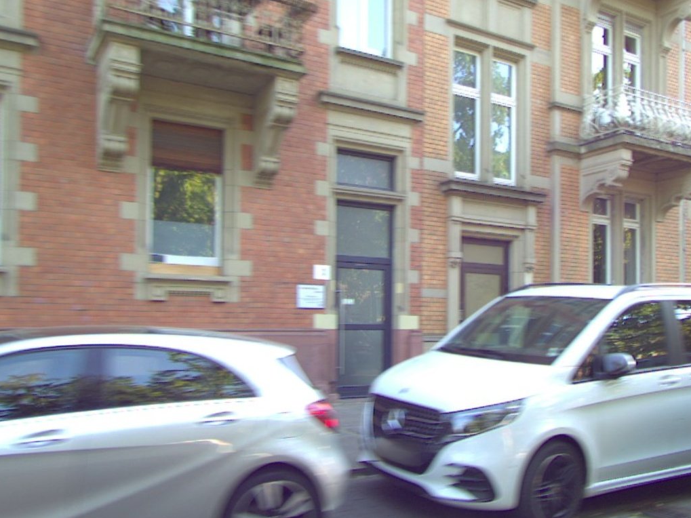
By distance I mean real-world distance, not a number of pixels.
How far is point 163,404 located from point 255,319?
625 centimetres

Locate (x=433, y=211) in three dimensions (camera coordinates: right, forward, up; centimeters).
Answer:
(154, 1175, 78)

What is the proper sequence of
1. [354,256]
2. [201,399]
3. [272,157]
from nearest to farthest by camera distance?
[201,399] → [272,157] → [354,256]

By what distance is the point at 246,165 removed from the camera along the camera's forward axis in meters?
10.1

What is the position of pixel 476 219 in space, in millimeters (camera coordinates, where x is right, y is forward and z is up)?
(2369, 12183, 679)

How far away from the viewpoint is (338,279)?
1098cm

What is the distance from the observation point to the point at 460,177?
11.8 m

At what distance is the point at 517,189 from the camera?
12421 mm

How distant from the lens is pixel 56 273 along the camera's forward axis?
8.69 m

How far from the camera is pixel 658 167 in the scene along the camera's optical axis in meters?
14.5

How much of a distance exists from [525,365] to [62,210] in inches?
252

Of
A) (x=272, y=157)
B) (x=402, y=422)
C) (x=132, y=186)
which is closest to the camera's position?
(x=402, y=422)

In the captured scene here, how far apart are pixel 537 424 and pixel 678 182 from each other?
36.4ft

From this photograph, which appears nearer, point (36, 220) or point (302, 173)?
point (36, 220)

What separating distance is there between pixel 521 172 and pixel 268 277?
564 centimetres

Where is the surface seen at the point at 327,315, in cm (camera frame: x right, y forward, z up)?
(-29, 1057, -87)

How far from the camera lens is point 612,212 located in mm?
14098

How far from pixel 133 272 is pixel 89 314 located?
0.80 m

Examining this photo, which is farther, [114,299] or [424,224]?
[424,224]

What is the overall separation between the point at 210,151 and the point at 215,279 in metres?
1.88

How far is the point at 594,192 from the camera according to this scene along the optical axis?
46.4ft

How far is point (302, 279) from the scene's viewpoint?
10426mm
